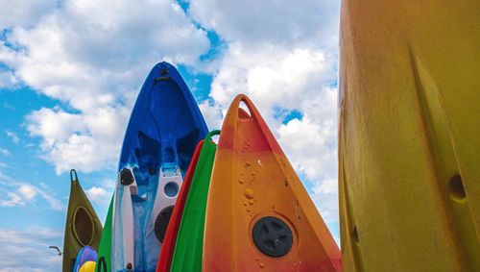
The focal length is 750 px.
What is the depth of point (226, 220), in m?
3.271
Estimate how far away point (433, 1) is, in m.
2.191
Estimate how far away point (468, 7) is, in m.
2.146
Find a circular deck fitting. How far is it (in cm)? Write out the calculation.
Position in the image: (273, 236)
Opposite edges: (256, 221), (288, 252)
Apparent span = sqrt((288 - 256)^2 + (252 - 221)^2) = 45 px
Real span: about 19.5 cm
Depth = focal length * real span / apparent span = 750 * 19.5 / 45 = 325.0 cm
